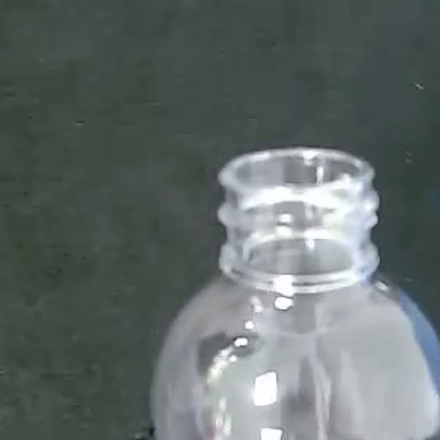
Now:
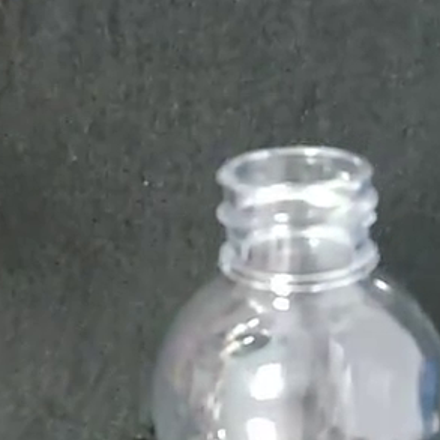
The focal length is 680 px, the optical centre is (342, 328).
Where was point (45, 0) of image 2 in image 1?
out of view
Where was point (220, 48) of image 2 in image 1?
out of view
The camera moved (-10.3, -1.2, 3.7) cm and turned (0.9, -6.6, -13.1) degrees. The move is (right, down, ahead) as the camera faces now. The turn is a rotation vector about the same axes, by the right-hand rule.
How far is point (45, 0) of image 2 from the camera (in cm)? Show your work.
Match in image 1: out of view, so can't triangulate
Depth ≈ 16.5 cm
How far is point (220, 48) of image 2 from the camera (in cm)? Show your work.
Match in image 1: out of view, so can't triangulate
Depth ≈ 17.1 cm
